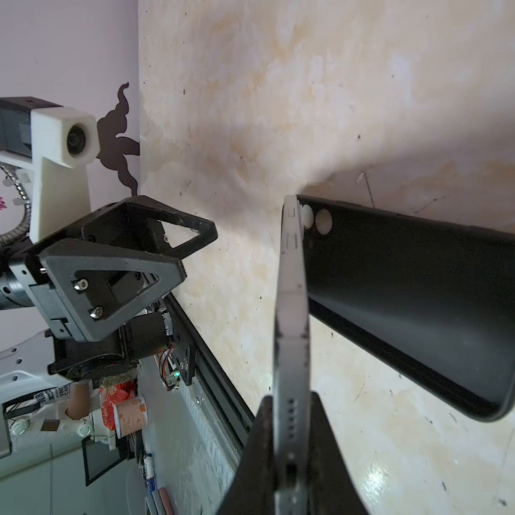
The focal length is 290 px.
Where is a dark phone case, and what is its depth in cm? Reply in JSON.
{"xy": [432, 292], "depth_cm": 13.5}
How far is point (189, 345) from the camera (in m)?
0.40
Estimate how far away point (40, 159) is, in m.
0.18
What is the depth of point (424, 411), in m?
0.15
